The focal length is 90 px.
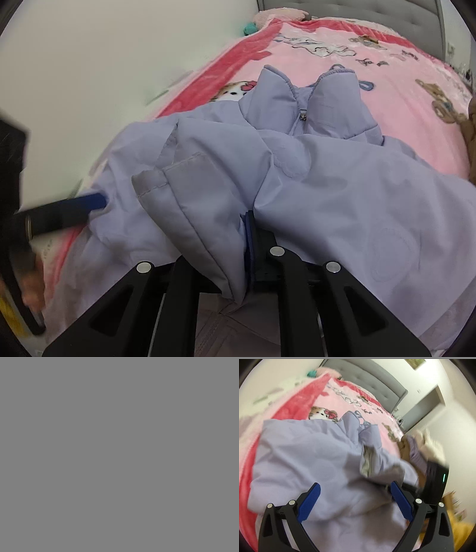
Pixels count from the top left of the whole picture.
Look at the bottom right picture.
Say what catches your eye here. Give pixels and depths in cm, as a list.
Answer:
- elastic-gathered cuff (416, 454): 43.3 cm

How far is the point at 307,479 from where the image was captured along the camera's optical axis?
137 millimetres

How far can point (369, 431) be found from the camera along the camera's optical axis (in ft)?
1.048

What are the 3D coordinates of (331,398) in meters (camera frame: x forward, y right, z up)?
(0.447, -0.145, 0.358)

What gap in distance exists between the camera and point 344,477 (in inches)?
6.83

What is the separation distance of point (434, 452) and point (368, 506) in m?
0.481

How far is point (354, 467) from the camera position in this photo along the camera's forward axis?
18.8cm

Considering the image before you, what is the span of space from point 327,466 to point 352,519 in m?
0.110

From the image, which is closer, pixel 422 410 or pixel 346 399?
pixel 346 399

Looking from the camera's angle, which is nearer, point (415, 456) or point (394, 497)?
point (394, 497)

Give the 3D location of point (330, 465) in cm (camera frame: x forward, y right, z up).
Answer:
(17.0, -4.9, -1.2)

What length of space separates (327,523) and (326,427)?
8.96 inches

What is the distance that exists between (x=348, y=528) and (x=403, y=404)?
2.216 meters

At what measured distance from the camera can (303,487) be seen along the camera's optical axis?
127mm

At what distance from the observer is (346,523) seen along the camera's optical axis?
0.135 m

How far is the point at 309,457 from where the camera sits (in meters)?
0.153

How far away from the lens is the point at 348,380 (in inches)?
38.63

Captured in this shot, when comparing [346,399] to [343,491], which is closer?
[343,491]
